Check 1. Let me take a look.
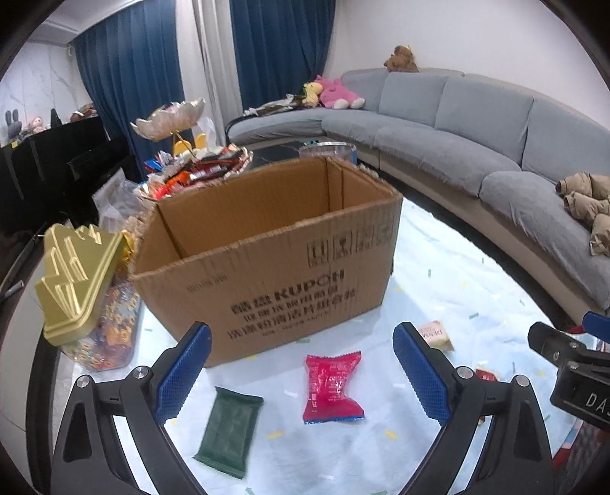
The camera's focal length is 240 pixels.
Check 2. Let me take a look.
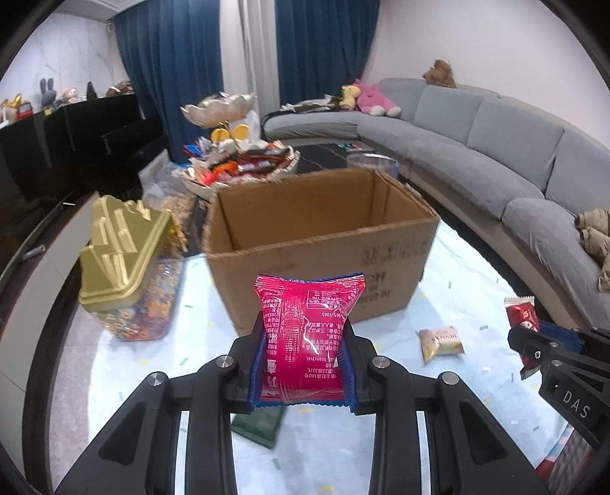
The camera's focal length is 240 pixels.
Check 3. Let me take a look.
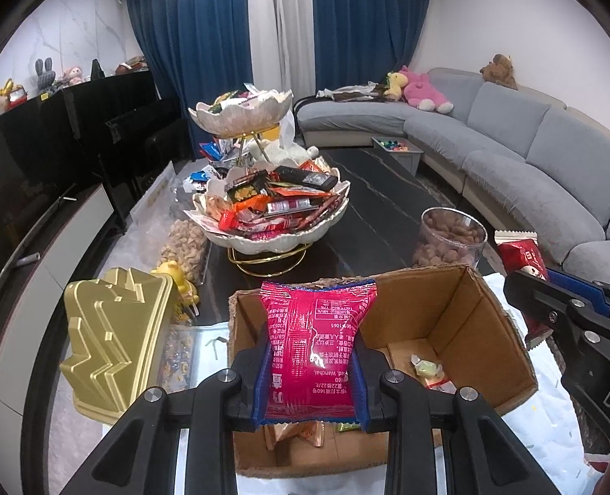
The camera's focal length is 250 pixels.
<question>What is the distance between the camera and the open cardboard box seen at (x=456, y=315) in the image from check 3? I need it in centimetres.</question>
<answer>23.6</answer>
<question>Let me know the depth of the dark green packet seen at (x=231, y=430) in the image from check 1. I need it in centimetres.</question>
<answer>17.1</answer>
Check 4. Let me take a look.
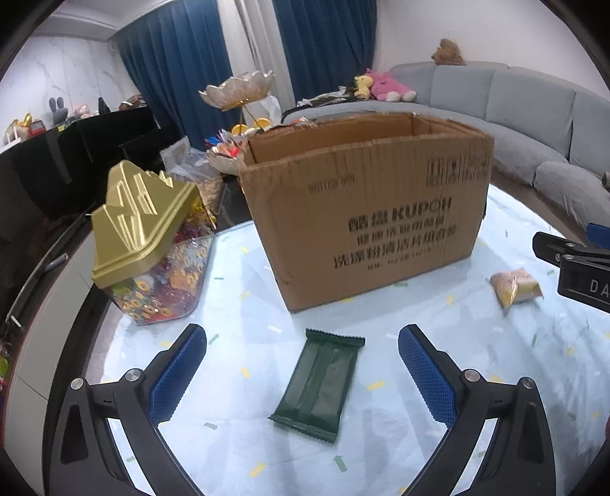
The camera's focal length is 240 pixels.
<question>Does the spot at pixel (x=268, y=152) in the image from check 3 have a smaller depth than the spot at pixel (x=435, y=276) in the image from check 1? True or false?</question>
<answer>False.</answer>
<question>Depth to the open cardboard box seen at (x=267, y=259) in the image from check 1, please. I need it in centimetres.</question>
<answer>16.7</answer>
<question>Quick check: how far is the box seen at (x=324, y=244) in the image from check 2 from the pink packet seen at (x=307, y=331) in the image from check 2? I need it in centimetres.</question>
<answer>10.9</answer>
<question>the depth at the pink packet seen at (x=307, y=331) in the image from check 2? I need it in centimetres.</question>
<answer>9.4</answer>
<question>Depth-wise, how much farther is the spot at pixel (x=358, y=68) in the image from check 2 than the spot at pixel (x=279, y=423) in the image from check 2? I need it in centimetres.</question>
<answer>178.2</answer>
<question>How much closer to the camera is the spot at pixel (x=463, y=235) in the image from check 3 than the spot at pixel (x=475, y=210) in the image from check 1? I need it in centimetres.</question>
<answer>45.1</answer>
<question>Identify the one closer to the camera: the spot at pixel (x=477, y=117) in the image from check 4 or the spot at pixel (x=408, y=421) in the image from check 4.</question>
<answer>spot at pixel (x=408, y=421) in the image from check 4</answer>
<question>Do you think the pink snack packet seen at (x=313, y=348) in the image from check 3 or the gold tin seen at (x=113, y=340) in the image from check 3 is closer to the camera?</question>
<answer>pink snack packet</answer>
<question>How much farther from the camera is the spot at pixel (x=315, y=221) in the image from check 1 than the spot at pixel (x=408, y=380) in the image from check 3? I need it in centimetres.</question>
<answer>9.3</answer>
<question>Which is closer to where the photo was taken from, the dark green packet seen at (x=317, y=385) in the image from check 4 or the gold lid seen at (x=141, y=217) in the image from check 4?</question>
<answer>dark green packet</answer>
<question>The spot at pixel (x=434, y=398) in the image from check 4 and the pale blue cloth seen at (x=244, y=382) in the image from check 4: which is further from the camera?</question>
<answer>pale blue cloth seen at (x=244, y=382) in the image from check 4</answer>
